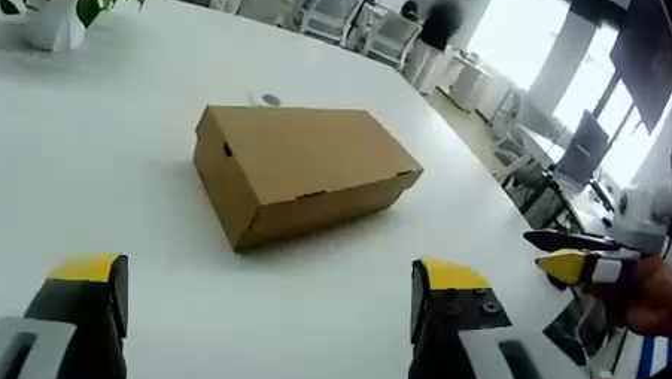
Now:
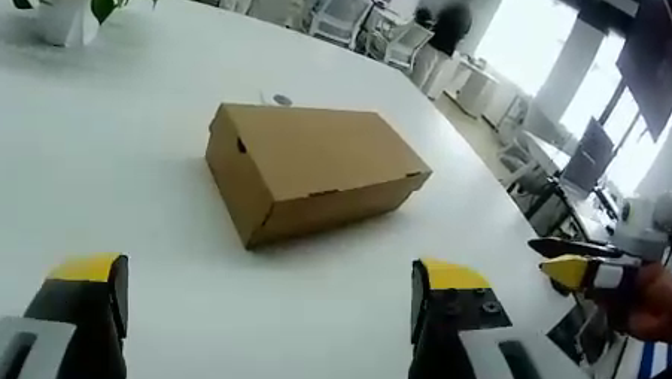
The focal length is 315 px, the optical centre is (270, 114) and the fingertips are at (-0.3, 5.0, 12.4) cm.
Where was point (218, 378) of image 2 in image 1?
out of view
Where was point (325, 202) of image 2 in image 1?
[314, 203]
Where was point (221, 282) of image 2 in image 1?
[210, 286]
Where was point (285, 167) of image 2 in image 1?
[272, 169]
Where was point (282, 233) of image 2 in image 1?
[268, 236]
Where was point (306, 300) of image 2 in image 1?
[296, 303]
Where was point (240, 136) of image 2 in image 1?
[226, 140]
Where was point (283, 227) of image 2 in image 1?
[270, 230]
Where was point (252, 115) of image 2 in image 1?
[238, 117]
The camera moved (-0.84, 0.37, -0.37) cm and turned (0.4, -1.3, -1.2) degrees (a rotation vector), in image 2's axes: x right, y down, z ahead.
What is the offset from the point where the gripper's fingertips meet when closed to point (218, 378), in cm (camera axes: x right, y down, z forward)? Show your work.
Same point in image 1: out of view, so can't triangulate
Depth: about 19.5 cm
Right of the camera: about -4.5 cm
Down from the camera: about 22.4 cm
From the fingertips = (right, down, depth) - fingertips = (-4.5, 22.4, 19.5) - (-0.3, 5.0, 12.4) = (-4.2, 17.4, 7.1) cm
Would the fingertips close on that exact spot? no
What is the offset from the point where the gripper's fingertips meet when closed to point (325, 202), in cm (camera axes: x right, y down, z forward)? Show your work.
Same point in image 1: (314, 203)
Lens distortion: small
Corrected for the turn = (314, 203) rotated by (-0.4, 1.3, 1.2) degrees = (319, 207)
Parallax in x = 319 - 325 = -6 px, too small to triangulate
Depth: about 32.4 cm
Right of the camera: about 5.8 cm
Down from the camera: about 9.3 cm
From the fingertips = (right, down, depth) - fingertips = (5.8, 9.3, 32.4) - (-0.3, 5.0, 12.4) = (6.1, 4.3, 20.0) cm
Would the fingertips close on that exact spot? no
